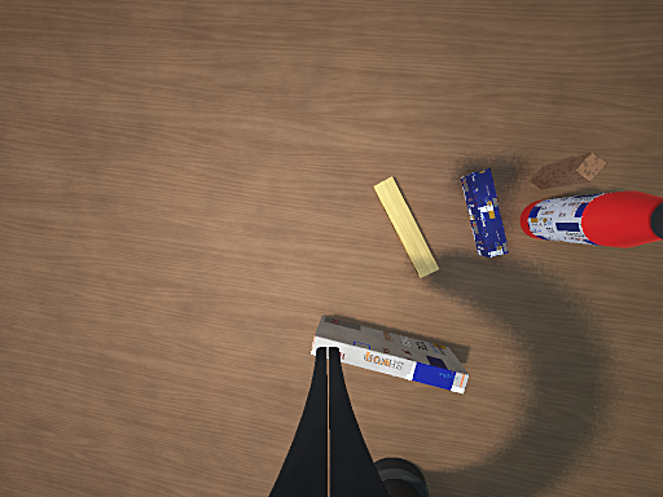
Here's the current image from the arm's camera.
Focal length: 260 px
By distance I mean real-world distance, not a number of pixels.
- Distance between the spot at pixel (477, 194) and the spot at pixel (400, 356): 202 mm
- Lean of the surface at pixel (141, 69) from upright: 90°
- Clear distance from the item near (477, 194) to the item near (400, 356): 129 mm
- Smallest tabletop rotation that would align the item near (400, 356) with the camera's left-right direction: 12°
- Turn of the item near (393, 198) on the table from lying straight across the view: 62°
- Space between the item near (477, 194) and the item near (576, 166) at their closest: 54 mm
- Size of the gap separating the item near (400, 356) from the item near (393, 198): 85 mm
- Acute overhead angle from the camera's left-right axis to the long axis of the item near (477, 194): 74°
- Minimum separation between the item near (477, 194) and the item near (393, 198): 53 mm
